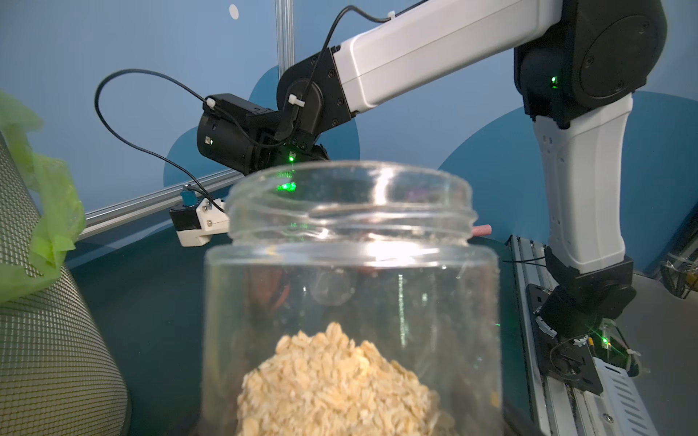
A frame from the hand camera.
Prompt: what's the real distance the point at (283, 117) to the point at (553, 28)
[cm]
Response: Around 23.8 centimeters.

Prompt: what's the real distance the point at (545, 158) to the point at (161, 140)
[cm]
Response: Around 64.0 centimeters.

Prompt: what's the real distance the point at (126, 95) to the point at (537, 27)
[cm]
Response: Around 57.6 centimeters.

